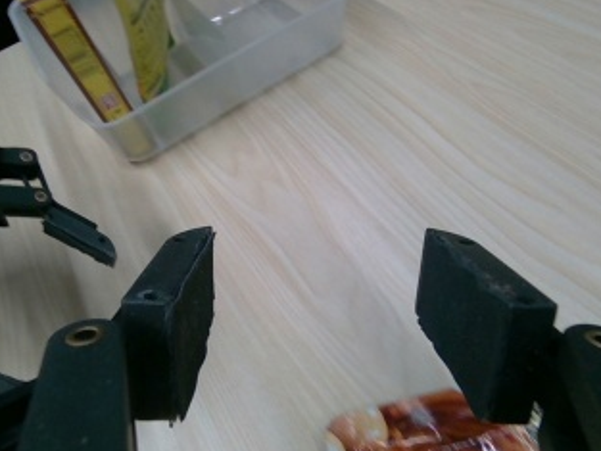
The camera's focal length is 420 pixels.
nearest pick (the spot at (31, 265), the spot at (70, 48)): the spot at (70, 48)
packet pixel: (415, 427)
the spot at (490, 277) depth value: 8 centimetres
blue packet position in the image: no blue packet in view
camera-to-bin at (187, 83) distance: 28 centimetres
